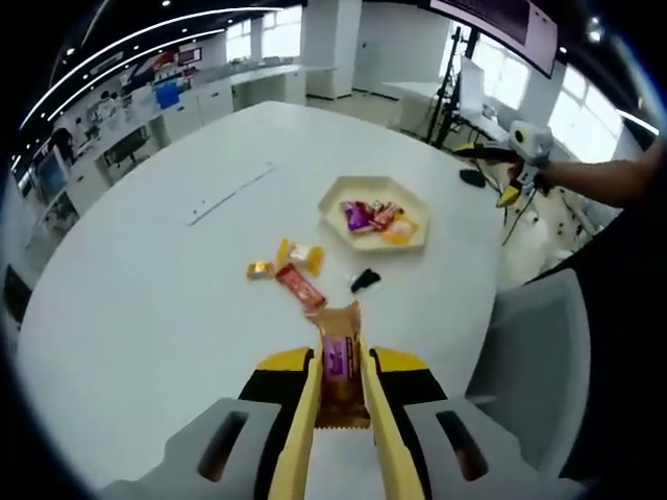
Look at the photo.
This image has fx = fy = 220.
Question: Of the two, the point at (306, 132) and the point at (417, 74), which is closest to the camera?
Answer: point at (306, 132)

Question: Does the brown snack packet at (338, 367) fall at a range of less than 0.06 m from the camera? Yes or no?
Answer: no

Question: What is the distance between the camera and the point at (348, 341) in m?
Answer: 0.122

Question: please estimate depth for the point at (208, 211)
In m, please.
Answer: 0.405

